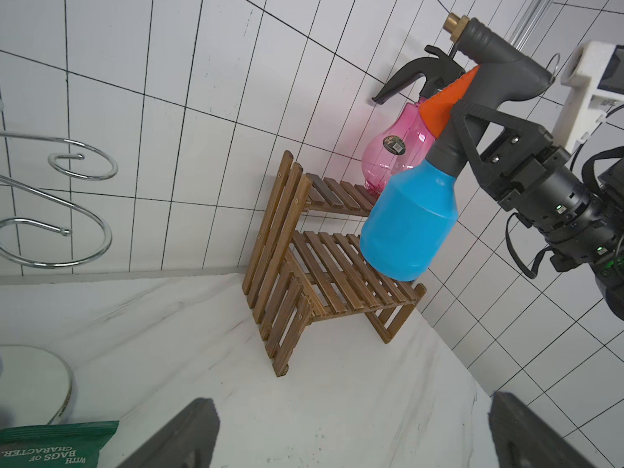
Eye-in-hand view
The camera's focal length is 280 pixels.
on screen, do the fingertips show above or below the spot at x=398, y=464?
Above.
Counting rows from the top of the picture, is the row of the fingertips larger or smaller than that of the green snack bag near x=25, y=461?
Smaller.
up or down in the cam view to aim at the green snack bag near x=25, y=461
Down.
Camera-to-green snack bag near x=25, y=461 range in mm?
255mm.
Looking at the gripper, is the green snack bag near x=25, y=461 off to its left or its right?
Left.
